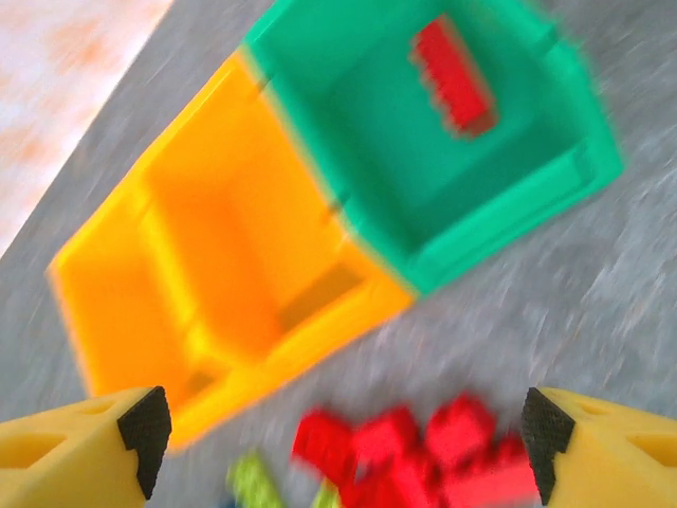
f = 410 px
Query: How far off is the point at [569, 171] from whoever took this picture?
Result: 0.194 m
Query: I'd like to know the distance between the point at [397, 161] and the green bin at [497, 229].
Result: 0.092 m
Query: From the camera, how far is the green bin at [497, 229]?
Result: 0.211 m
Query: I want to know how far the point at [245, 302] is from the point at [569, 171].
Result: 0.214 m
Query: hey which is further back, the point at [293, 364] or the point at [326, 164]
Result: the point at [293, 364]
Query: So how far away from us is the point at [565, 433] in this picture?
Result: 0.077 m
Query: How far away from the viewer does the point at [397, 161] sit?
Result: 0.276 m
